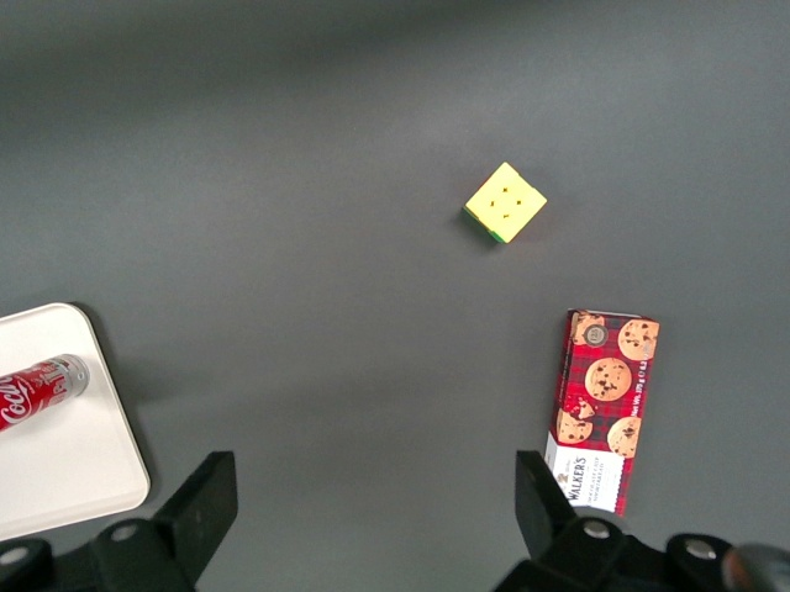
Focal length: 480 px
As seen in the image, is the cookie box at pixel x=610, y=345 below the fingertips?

no

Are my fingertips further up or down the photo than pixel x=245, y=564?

up

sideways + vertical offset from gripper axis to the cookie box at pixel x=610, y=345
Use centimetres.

22.6 cm right, 4.2 cm down

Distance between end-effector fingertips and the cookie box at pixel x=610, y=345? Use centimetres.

40.8 cm

